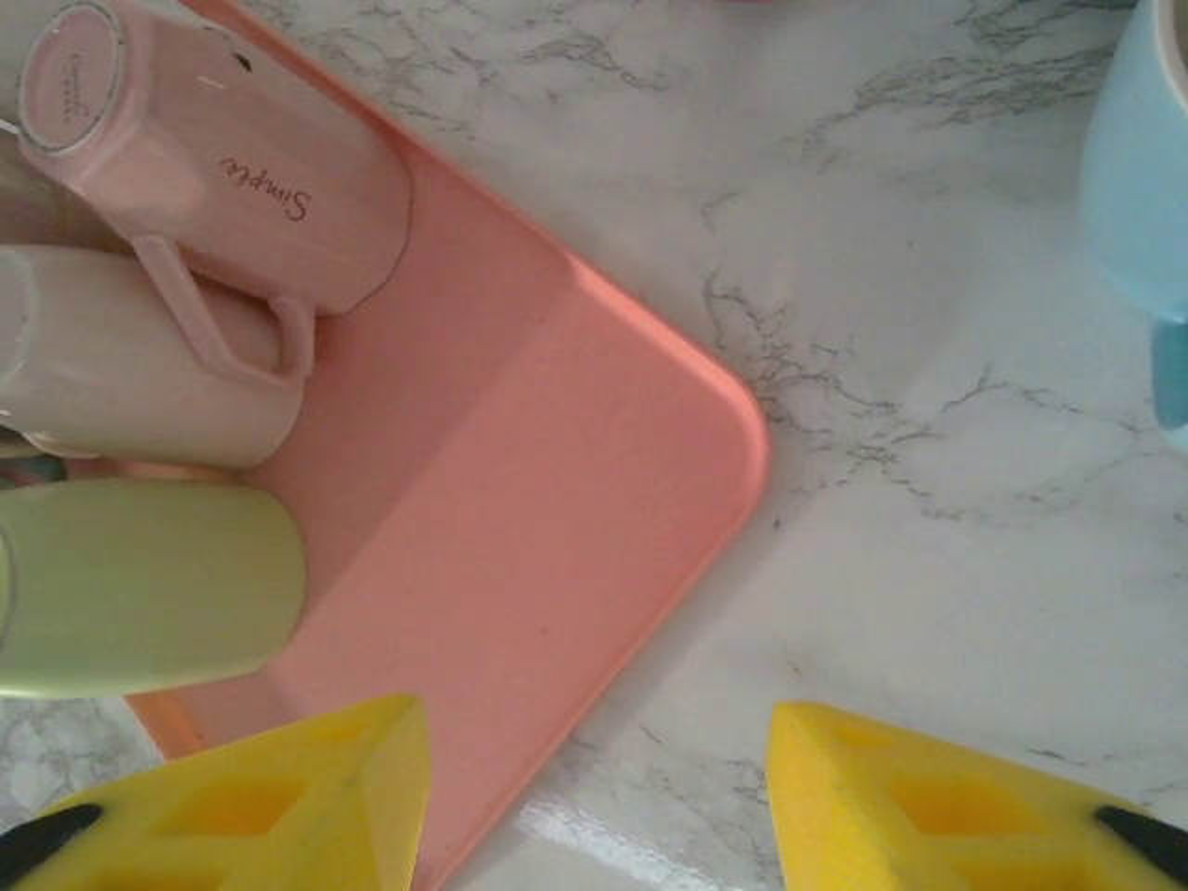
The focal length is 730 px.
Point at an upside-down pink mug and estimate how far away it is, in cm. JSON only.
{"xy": [223, 167], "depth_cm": 22.7}
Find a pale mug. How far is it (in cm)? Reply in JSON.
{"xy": [129, 353], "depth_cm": 24.6}
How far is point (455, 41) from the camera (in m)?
0.307
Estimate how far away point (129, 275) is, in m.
0.253
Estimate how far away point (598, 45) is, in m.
0.281
